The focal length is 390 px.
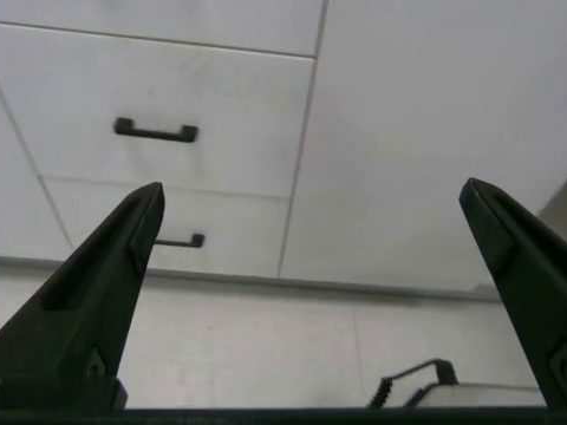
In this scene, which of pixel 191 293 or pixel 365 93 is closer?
pixel 365 93

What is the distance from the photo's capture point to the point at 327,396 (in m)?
0.696

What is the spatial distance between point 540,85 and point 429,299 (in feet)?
1.747

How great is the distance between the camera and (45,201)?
2.007 ft

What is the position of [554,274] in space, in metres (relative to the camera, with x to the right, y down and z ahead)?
(0.062, 0.014, 0.087)

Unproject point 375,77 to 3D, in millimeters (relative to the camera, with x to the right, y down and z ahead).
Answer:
(104, -155, 442)

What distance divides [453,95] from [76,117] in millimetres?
469

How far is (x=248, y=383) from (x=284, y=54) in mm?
554

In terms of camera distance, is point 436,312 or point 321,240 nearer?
point 321,240

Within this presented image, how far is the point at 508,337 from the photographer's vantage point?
81.8 cm

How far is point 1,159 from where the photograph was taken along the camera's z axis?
558mm

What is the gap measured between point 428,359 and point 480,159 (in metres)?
0.438

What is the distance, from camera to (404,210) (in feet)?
1.952

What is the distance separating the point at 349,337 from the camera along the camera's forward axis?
30.51 inches

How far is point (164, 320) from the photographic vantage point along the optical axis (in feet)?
2.475

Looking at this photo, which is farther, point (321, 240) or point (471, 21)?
point (321, 240)

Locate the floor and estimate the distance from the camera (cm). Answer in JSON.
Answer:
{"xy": [242, 353], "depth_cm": 72.8}

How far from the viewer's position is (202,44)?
425 millimetres
